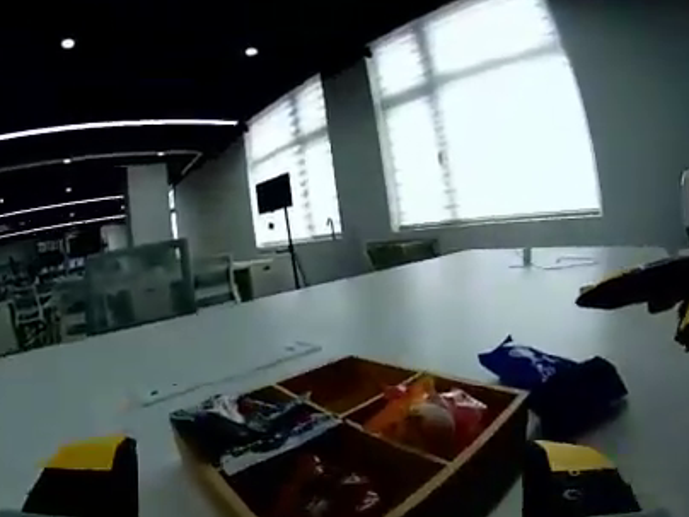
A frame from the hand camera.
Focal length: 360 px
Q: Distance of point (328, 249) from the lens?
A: 1824 mm
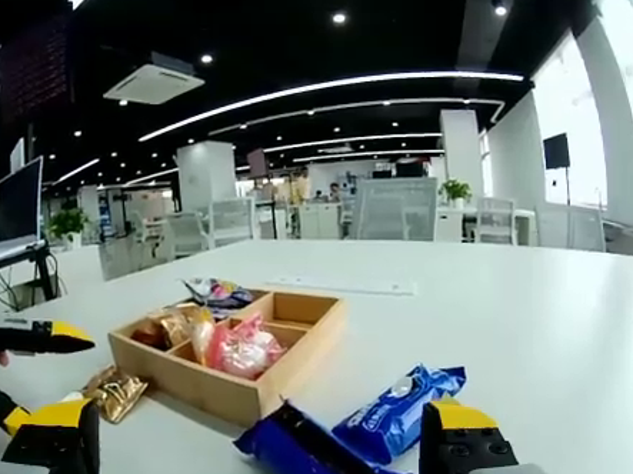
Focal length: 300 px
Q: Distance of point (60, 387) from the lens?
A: 207 mm
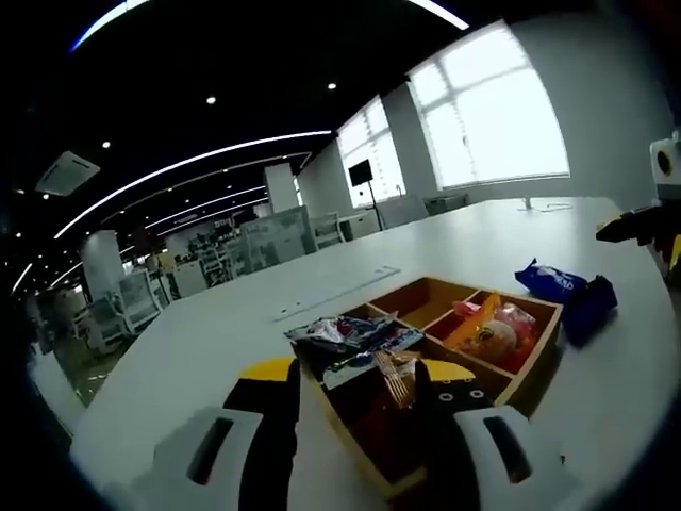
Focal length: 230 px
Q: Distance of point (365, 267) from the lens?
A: 579 mm
